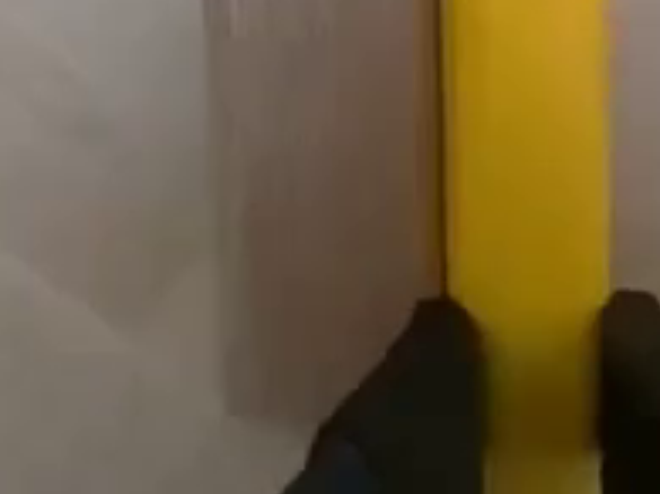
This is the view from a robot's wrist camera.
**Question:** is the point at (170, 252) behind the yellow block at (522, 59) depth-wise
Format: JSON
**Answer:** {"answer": true}

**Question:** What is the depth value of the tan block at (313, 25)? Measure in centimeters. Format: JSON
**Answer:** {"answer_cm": 11.8}

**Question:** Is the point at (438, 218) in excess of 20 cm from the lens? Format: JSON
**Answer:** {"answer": false}

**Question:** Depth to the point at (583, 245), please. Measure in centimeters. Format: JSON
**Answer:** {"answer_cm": 10.7}

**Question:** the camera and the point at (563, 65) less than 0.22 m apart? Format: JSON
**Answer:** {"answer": true}

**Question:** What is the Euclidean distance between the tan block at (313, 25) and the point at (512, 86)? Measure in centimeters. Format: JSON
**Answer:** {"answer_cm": 2.5}

